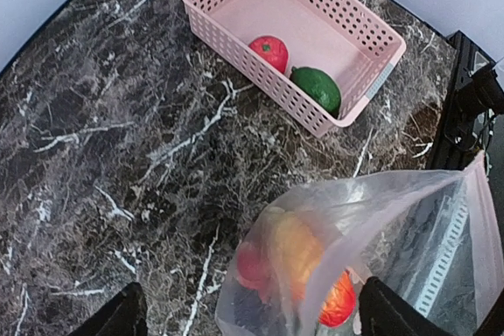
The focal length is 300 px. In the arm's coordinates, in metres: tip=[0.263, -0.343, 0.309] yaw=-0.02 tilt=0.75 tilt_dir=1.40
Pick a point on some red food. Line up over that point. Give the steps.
Red food: pixel (270, 48)
Going straight down, the gripper lands at: (222, 252)
Offset right in the image ~ 0.060 m
Offset up in the image ~ 0.264 m
Image right, in the arm's axes = (cos(yaw), sin(yaw)) = (cos(-0.02), sin(-0.02)) = (1.000, -0.020)
Image up, in the arm's axes = (-sin(yaw), cos(yaw)) = (0.020, 1.000)
Move = offset right * image right + offset up * image up = 0.060 * (1.000, -0.020) + 0.264 * (0.020, 1.000) = (0.065, 0.263) m
Target = tip + move = (0.263, -0.343) + (0.065, 0.263) = (0.328, -0.080) m
Length of the move = sqrt(0.065**2 + 0.263**2) = 0.271 m
Lined up to begin with (within 0.02 m)? 0.271 >= 0.02, so no
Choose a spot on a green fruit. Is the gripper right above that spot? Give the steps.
Green fruit: pixel (311, 80)
Going straight down, the gripper lands at: (222, 252)
Offset right in the image ~ 0.112 m
Offset up in the image ~ 0.215 m
Image right, in the arm's axes = (cos(yaw), sin(yaw)) = (cos(-0.02), sin(-0.02)) = (1.000, -0.020)
Image up, in the arm's axes = (-sin(yaw), cos(yaw)) = (0.020, 1.000)
Move = offset right * image right + offset up * image up = 0.112 * (1.000, -0.020) + 0.215 * (0.020, 1.000) = (0.116, 0.213) m
Target = tip + move = (0.263, -0.343) + (0.116, 0.213) = (0.379, -0.130) m
Length of the move = sqrt(0.116**2 + 0.213**2) = 0.243 m
Lined up (within 0.02 m)? 0.243 >= 0.02, so no
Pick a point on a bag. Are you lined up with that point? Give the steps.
Bag: pixel (418, 230)
Going straight down, the gripper lands at: (222, 252)
Offset right in the image ~ 0.303 m
Offset up in the image ~ 0.011 m
Image right, in the arm's axes = (cos(yaw), sin(yaw)) = (cos(-0.02), sin(-0.02)) = (1.000, -0.020)
Image up, in the arm's axes = (-sin(yaw), cos(yaw)) = (0.020, 1.000)
Move = offset right * image right + offset up * image up = 0.303 * (1.000, -0.020) + 0.011 * (0.020, 1.000) = (0.303, 0.005) m
Target = tip + move = (0.263, -0.343) + (0.303, 0.005) = (0.566, -0.338) m
Length of the move = sqrt(0.303**2 + 0.005**2) = 0.303 m
Lined up (within 0.02 m)? 0.303 >= 0.02, so no
